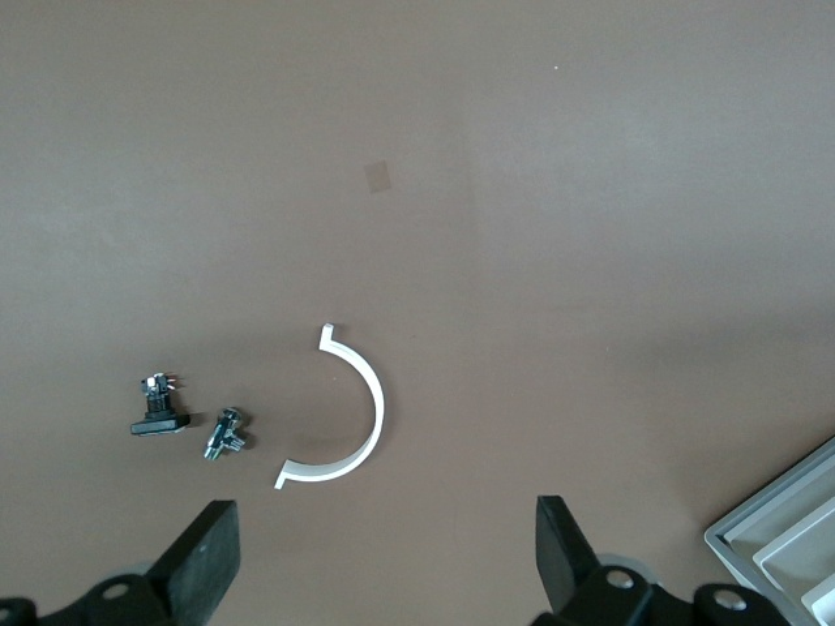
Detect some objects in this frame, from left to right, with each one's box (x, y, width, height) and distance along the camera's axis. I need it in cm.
- small metal connector: [130, 373, 60, 63]; 54.1 cm
- small metal connector: [204, 407, 41, 53]; 55.4 cm
- white curved plastic part: [274, 323, 111, 166]; 56.5 cm
- gray plastic tray: [705, 438, 130, 188]; 50.5 cm

